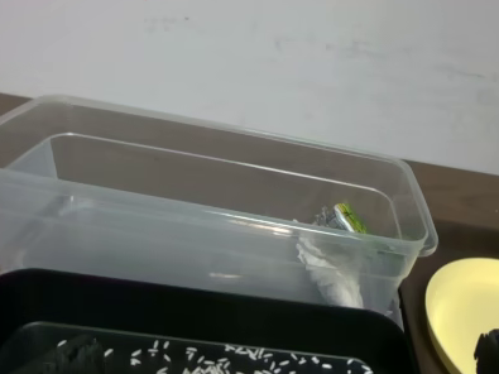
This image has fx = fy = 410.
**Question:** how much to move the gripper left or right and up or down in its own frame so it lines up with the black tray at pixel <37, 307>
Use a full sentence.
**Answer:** The alignment correction needed for the black tray at pixel <37, 307> in the end effector's frame is 16.6 cm left and 10.4 cm down.

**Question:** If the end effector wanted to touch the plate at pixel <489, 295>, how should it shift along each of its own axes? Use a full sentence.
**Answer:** The hand-frame displacement from the fingertips to the plate at pixel <489, 295> is 18.5 cm right, 16.4 cm down and 23.2 cm forward.

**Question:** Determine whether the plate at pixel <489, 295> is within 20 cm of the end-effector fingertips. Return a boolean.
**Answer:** False

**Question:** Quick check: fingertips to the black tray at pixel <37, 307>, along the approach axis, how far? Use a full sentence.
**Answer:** The black tray at pixel <37, 307> lies ahead of the gripper tips, along the gripper axis, by 14.1 cm.

